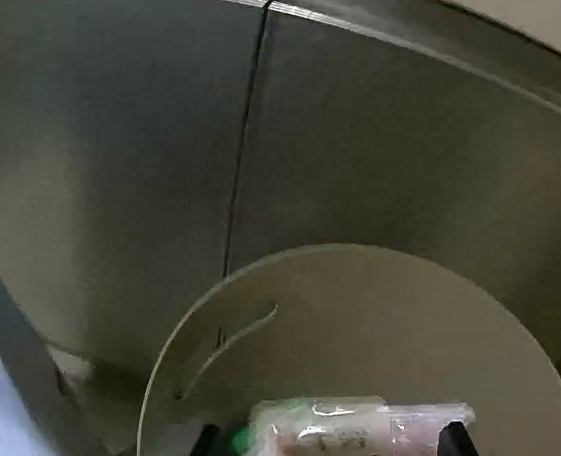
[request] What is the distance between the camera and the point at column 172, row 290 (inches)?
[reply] 20.8
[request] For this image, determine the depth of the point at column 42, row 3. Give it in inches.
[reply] 12.8
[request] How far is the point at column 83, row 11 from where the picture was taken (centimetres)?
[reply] 32.5
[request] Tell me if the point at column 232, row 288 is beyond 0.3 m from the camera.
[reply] Nope.
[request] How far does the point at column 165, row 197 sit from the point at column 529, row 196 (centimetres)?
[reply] 30.9
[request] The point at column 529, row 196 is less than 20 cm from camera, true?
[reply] Nope.
